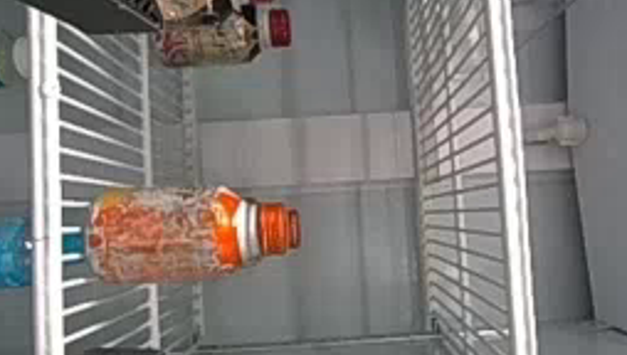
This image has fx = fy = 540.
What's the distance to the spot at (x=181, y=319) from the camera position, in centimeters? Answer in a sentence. The spot at (x=181, y=319) appears at a camera distance of 64.8 centimeters.
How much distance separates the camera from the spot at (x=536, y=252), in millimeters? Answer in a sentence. The depth of the spot at (x=536, y=252) is 651 millimeters.
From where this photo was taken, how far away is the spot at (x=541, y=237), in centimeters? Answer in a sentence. The spot at (x=541, y=237) is at a depth of 65.1 centimeters.
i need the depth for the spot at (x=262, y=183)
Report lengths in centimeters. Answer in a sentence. Along the camera's viewing axis, the spot at (x=262, y=183) is 66.2 centimeters out.
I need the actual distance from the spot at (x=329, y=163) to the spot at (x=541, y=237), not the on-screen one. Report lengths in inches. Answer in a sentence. Going straight from the spot at (x=329, y=163) to the spot at (x=541, y=237) covers 11.1 inches.
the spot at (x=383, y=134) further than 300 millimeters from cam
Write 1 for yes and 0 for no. 1
